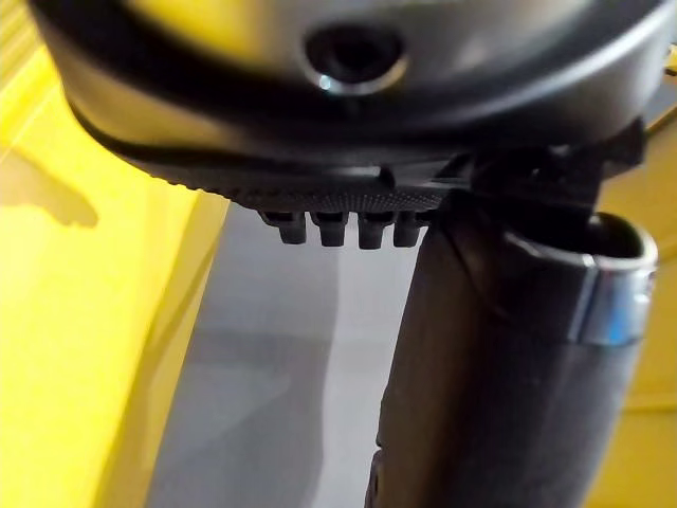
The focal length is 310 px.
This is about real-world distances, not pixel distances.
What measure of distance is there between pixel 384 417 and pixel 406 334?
0.081ft

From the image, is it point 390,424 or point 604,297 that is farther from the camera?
point 390,424

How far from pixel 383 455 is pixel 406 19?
89 millimetres

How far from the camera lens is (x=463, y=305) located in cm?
5.0

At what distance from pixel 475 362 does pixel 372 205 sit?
0.146 ft

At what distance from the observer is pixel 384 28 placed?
41 millimetres

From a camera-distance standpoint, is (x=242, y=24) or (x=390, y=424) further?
(x=390, y=424)

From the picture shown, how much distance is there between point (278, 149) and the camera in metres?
0.050

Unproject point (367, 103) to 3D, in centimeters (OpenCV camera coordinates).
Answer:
(0.2, -2.4, 4.6)

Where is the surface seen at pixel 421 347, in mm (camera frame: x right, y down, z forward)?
(14, 15, 64)

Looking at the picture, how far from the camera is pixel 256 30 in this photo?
0.041m

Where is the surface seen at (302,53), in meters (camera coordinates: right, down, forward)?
(-0.007, -0.029, 0.043)

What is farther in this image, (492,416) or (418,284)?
(418,284)

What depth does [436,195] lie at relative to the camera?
0.069 metres

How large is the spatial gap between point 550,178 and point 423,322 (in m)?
0.034

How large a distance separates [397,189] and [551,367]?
0.042 metres

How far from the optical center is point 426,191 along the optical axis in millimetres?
66

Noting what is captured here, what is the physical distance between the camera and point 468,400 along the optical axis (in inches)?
1.92

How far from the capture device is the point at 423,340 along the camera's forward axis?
64 mm

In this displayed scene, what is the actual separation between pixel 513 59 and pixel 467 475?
61mm

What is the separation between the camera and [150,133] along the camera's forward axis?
49 mm
